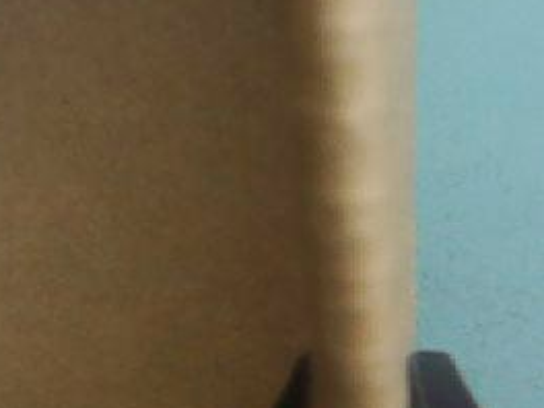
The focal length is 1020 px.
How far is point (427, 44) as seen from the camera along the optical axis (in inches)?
17.52

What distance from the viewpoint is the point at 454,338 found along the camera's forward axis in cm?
40.7

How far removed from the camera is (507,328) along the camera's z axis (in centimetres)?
40.7

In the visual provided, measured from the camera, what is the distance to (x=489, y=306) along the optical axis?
1.344 feet
